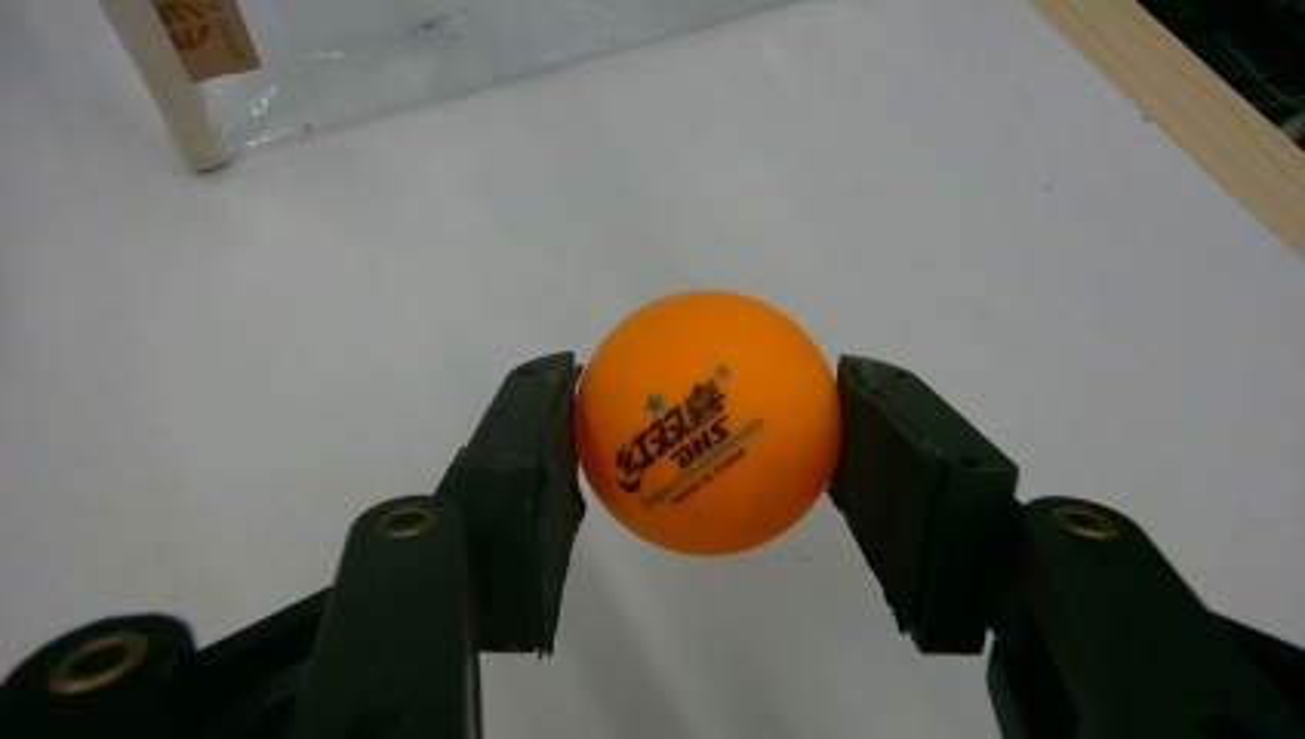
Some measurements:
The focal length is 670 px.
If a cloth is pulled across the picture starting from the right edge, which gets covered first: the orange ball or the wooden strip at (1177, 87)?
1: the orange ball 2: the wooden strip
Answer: 2: the wooden strip
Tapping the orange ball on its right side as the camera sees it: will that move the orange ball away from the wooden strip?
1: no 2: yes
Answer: 2: yes
